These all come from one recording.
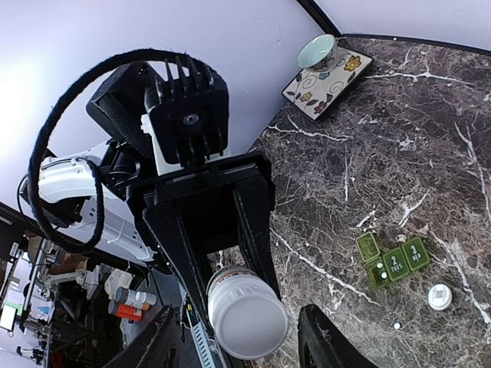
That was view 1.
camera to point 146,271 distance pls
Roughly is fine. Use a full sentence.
The photo places point 146,271 at a depth of 34 inches.
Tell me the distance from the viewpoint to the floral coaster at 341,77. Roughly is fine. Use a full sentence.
The camera sees the floral coaster at 341,77 at a depth of 22 inches.
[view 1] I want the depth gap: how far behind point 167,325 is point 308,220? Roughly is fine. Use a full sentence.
How much farther point 308,220 is than point 167,325 from the camera: 15 inches.
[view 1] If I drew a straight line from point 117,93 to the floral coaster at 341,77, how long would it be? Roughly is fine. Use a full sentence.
Between point 117,93 and the floral coaster at 341,77, the distance is 21 inches.
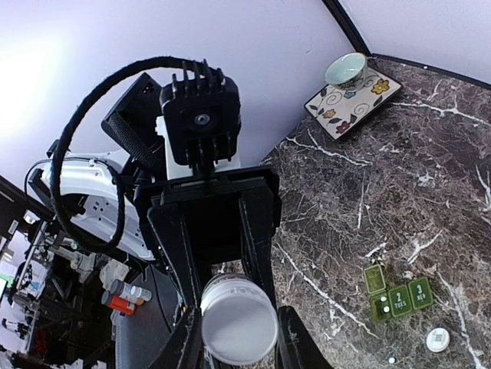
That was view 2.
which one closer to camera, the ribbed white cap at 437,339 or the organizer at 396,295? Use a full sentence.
Of the organizer at 396,295 and the ribbed white cap at 437,339, the one nearer the lens is the ribbed white cap.
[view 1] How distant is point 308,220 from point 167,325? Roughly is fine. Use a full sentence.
Point 167,325 and point 308,220 are 16 inches apart.
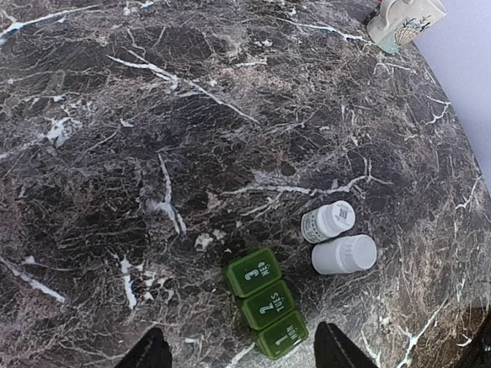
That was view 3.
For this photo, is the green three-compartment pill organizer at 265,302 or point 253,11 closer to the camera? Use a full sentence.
Looking at the green three-compartment pill organizer at 265,302 and point 253,11, the camera sits closer to the green three-compartment pill organizer at 265,302.
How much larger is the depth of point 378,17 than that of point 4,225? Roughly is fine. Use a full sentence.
From the viewpoint, point 378,17 is farther than point 4,225 by approximately 10 inches.
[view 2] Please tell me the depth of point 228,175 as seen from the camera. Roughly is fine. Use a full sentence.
The estimated depth of point 228,175 from the camera is 7 inches.
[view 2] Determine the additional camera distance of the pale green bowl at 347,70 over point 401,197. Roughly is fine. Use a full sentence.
The front-to-back separation from point 401,197 back to the pale green bowl at 347,70 is 7 inches.
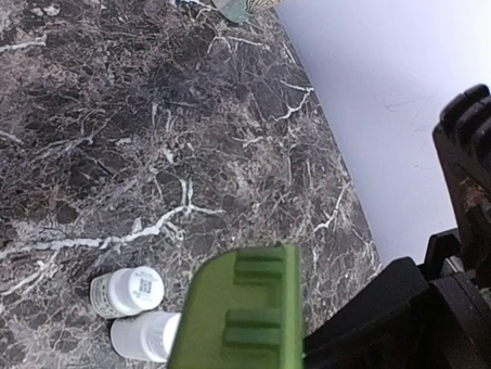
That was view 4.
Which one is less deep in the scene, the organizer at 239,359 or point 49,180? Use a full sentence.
Between point 49,180 and the organizer at 239,359, the nearer to the camera turns out to be the organizer at 239,359.
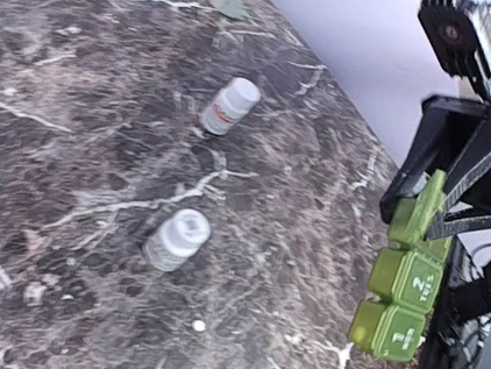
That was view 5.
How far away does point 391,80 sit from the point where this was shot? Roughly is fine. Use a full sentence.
Judging by eye, point 391,80 is 28 inches from the camera.
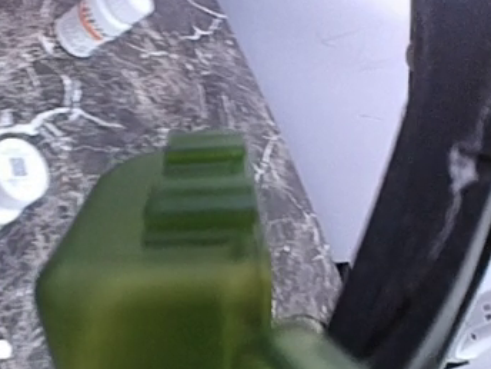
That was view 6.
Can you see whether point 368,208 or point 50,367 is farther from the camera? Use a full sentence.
Depth comparison of point 368,208 and point 50,367: the farther is point 368,208.
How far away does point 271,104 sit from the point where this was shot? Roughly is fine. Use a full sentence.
Looking through the camera, point 271,104 is about 28 inches away.
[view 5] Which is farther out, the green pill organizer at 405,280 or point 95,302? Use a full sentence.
Seen from the camera, of the green pill organizer at 405,280 and point 95,302 the further one is point 95,302.
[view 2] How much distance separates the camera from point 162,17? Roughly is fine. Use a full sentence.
Relative to the camera, point 162,17 sits at a depth of 21 inches.
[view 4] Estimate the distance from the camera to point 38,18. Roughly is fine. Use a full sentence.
The camera's distance to point 38,18 comes out to 10 inches.
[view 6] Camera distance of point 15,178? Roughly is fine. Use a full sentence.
The camera's distance to point 15,178 comes out to 6 inches.
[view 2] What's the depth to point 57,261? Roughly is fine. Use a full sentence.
The range from the camera to point 57,261 is 114 inches.
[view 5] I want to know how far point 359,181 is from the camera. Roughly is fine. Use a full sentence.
The photo places point 359,181 at a depth of 22 inches.
